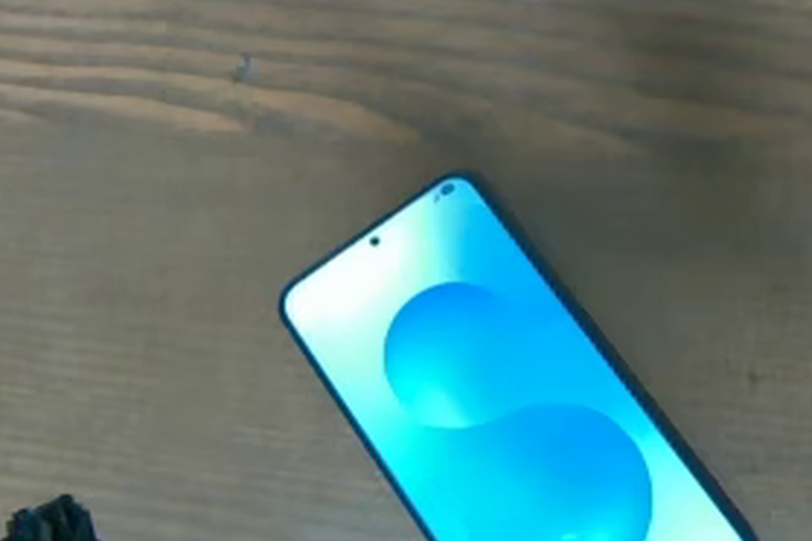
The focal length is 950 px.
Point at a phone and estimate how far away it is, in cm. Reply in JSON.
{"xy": [586, 530], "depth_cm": 26.8}
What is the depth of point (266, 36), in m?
0.332
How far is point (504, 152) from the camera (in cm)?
31.5
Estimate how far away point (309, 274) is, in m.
0.294
